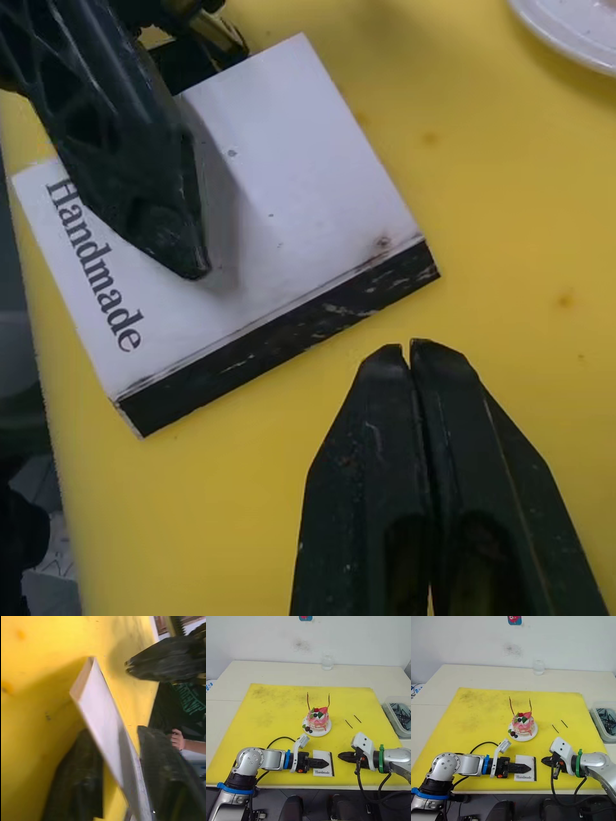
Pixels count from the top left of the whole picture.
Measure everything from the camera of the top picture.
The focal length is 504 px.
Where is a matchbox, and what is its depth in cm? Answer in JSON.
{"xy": [231, 275], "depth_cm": 11.8}
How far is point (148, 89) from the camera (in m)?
0.097
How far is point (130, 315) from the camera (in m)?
0.116
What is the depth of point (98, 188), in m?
0.103
